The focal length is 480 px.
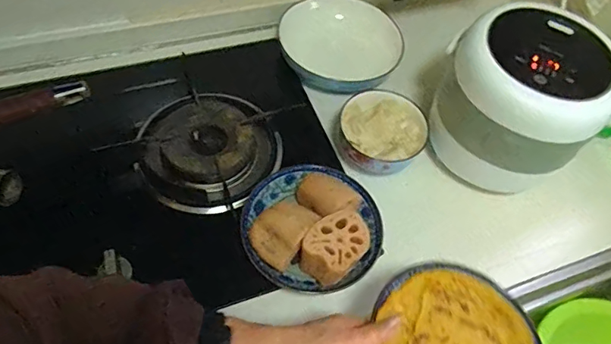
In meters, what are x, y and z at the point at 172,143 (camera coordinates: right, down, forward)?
(-0.174, -0.037, 0.626)

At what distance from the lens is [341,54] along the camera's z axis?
2.778 feet

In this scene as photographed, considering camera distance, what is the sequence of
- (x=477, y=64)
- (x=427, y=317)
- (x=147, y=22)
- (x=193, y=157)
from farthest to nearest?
(x=147, y=22)
(x=193, y=157)
(x=477, y=64)
(x=427, y=317)

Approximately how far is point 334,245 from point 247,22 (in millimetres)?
453

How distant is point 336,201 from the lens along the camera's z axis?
0.570 metres

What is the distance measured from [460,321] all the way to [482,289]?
45 millimetres

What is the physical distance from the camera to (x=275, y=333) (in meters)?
0.416

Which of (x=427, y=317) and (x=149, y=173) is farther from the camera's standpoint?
(x=149, y=173)

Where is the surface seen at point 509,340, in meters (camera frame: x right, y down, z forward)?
(0.204, 0.169, 0.479)

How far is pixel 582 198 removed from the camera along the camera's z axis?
700mm

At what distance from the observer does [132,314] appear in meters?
0.377

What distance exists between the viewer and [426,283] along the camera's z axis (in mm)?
493

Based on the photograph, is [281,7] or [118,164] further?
[281,7]

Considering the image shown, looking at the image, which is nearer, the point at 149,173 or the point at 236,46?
the point at 149,173

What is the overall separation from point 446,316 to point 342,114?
0.307 m

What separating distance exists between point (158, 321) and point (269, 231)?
0.190 m

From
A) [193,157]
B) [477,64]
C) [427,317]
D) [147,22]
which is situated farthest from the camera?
[147,22]

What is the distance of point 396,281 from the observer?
479 mm

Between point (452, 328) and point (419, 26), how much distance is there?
63.1 centimetres

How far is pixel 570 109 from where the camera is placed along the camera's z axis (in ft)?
1.757

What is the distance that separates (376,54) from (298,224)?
0.427 meters

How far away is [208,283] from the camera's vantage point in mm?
751

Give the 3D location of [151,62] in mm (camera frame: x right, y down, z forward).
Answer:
(-244, -174, 761)
